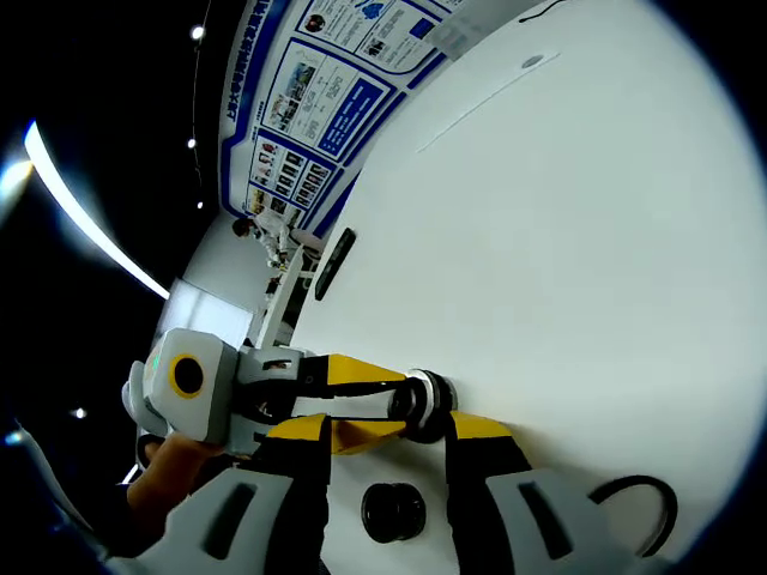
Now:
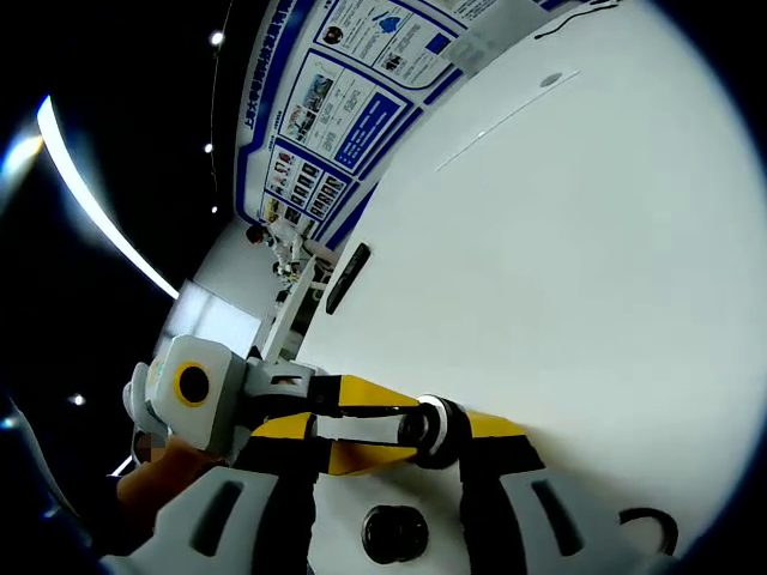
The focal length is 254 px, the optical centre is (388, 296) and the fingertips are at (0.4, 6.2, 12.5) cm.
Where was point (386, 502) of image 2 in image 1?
[382, 480]
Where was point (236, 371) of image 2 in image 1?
[229, 360]
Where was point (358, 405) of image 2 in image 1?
[347, 382]
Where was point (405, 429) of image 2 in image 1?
[394, 405]
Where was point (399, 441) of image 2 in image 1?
[389, 416]
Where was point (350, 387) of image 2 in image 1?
[338, 365]
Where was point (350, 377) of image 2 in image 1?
[337, 356]
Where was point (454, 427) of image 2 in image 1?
[440, 399]
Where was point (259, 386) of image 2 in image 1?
[251, 373]
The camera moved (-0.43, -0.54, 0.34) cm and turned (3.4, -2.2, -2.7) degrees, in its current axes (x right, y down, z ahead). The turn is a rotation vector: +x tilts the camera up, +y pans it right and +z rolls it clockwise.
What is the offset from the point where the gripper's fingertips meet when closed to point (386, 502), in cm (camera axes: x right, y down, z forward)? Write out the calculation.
Match in image 1: (382, 480)
Lens distortion: too large to triangulate
Estimated depth ≈ 13.2 cm
Right of the camera ≈ -0.1 cm
Down from the camera ≈ 14.2 cm
From the fingertips = (right, down, depth) - fingertips = (-0.1, 14.2, 13.2) - (0.4, 6.2, 12.5) = (-0.5, 8.0, 0.7) cm
Between the fingers? no
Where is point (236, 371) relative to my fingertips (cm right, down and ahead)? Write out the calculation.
Match in image 1: (229, 360)
Lens distortion: too large to triangulate
Estimated depth ≈ 14.2 cm
Right of the camera ≈ -10.1 cm
Down from the camera ≈ 5.0 cm
From the fingertips = (right, down, depth) - fingertips = (-10.1, 5.0, 14.2) - (0.4, 6.2, 12.5) = (-10.5, -1.2, 1.7) cm
Between the fingers? no
